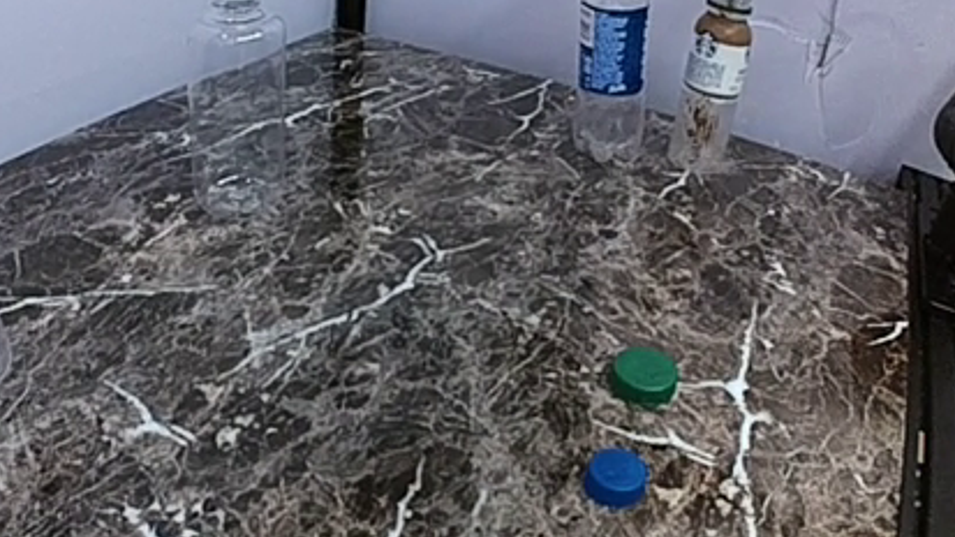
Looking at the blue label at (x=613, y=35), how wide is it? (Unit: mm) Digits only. 53
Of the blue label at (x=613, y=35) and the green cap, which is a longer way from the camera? blue label
